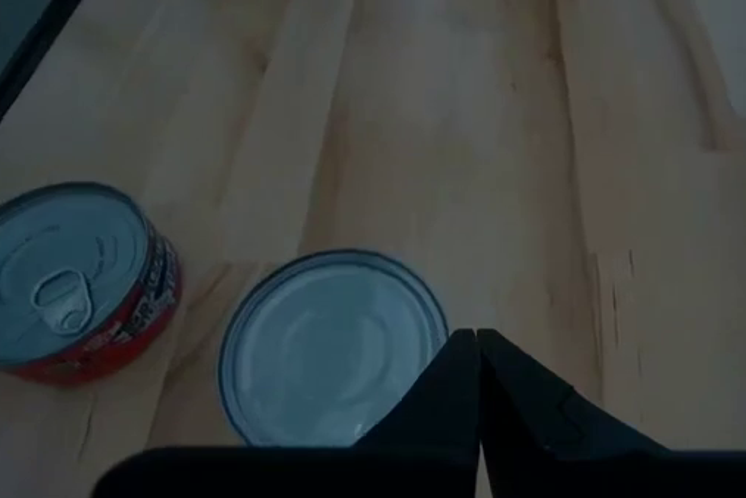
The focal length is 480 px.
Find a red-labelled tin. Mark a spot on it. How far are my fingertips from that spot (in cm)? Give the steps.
Where the fingertips would meet: pixel (475, 349), depth ~ 10.9 cm
Red-labelled tin: pixel (66, 265), depth ~ 19.7 cm
Ahead = object depth - fingertip depth = 19.7 - 10.9 = 8.8 cm
Right of the fingertips ~ -16.1 cm
Down from the fingertips ~ -1.9 cm
Distance = sqrt(ahead**2 + right**2 + down**2) = sqrt(8.8**2 + (-16.1)**2 + (-1.9)**2) = 18.4 cm
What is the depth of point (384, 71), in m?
0.293
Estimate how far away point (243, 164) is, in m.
0.260
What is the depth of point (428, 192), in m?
0.248
